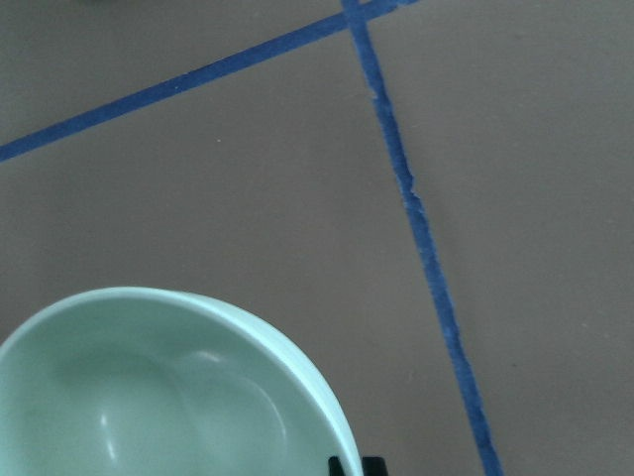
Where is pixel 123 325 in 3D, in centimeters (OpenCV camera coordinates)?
(-8.0, 3.7, 18.8)

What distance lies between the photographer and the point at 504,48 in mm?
246

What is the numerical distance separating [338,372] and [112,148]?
198 mm

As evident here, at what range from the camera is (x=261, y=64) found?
0.27 meters

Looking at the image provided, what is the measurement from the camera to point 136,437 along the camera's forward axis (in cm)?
20.0

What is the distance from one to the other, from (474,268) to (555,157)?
73 millimetres

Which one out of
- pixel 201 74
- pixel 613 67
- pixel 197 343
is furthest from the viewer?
pixel 201 74

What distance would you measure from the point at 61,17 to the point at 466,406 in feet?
1.13

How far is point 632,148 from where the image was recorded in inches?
9.40

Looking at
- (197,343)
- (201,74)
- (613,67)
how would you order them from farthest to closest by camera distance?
(201,74), (613,67), (197,343)

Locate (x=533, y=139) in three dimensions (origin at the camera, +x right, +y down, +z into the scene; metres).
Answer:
(0.117, -0.052, 0.247)

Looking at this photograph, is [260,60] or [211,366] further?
[260,60]

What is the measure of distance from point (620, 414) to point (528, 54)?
0.20 m

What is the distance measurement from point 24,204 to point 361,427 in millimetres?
260

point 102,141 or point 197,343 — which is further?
point 102,141

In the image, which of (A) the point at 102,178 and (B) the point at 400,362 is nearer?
(B) the point at 400,362

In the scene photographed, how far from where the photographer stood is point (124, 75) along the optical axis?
28.4cm

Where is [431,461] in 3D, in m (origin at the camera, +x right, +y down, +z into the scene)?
(0.067, 0.131, 0.266)

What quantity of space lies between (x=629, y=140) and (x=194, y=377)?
0.812 feet

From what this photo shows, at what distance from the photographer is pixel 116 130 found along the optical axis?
28.8 cm

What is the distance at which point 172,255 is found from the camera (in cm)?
28.7

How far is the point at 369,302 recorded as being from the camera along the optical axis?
0.878 ft

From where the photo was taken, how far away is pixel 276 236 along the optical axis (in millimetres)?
275
